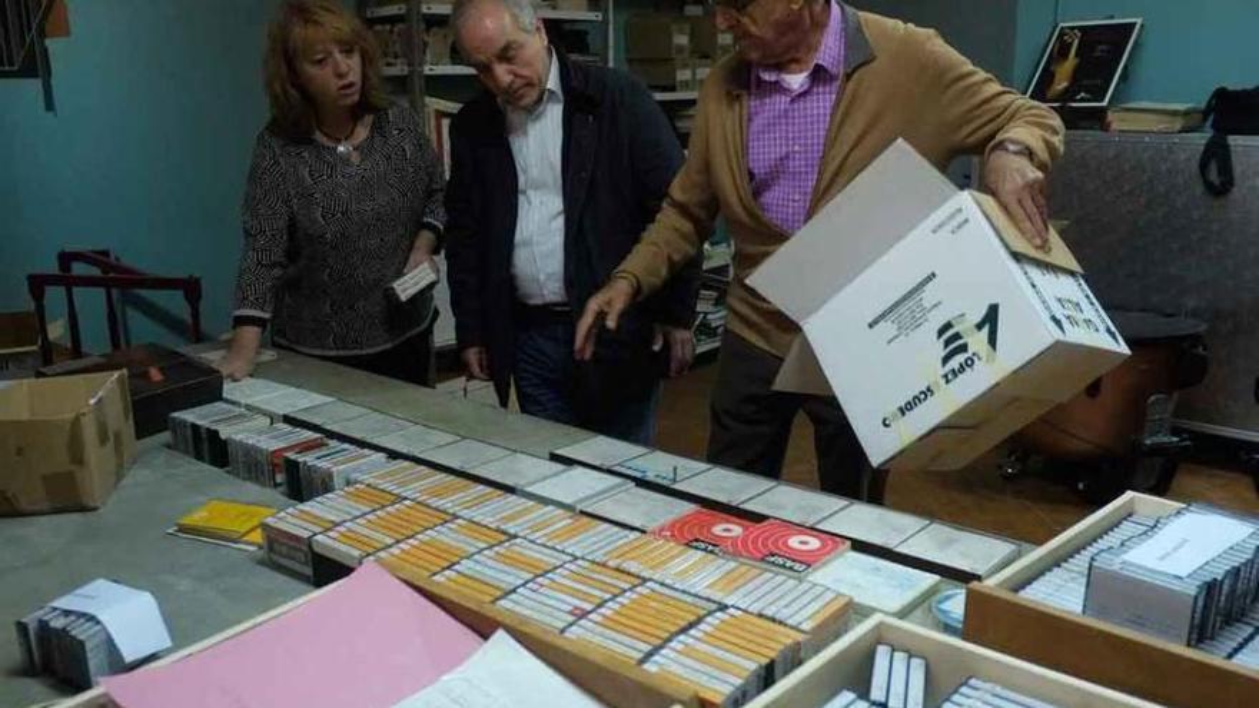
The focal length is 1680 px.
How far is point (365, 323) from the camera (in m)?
3.90
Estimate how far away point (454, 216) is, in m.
3.94
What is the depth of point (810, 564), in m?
2.51
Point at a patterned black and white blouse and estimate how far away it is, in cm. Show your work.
Position in the image: (336, 236)
Endpoints: (294, 348), (391, 107)
Span in pixels = √((391 − 294)² + (348 − 107)²) = 260 px
Actual span ≈ 59.3 cm
Depth = focal length × actual span ÷ span in pixels = 1680 × 59.3 ÷ 260 = 383.2 cm
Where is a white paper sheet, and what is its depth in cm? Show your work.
Position in the image: (122, 617)
Endpoints: (76, 590), (169, 645)
Span in pixels = √((169 − 76)² + (645 − 590)²) = 108 px
Actual span ≈ 15.4 cm
Depth = focal length × actual span ÷ span in pixels = 1680 × 15.4 ÷ 108 = 239.6 cm
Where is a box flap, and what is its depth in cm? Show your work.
Position in the image: (851, 230)
Endpoints: (770, 301), (932, 165)
Span in pixels = √((932 − 770)² + (301 − 165)²) = 212 px
Actual span ≈ 35.2 cm
Depth = focal length × actual span ÷ span in pixels = 1680 × 35.2 ÷ 212 = 278.9 cm
